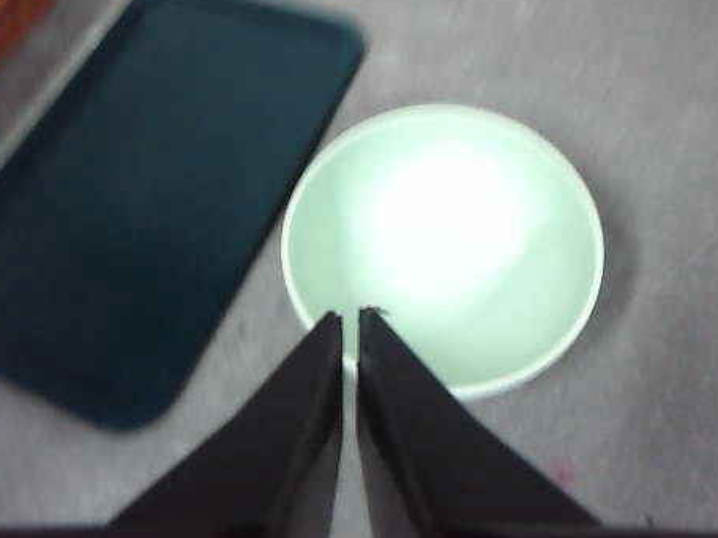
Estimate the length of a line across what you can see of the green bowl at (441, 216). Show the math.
Actual span ≈ 13.6 cm
Opposite edges: (291, 201), (597, 289)
Span in pixels = √((597 − 291)² + (289 − 201)²) = 318 px
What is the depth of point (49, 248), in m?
0.380
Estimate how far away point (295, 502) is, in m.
0.073
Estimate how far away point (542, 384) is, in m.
0.326
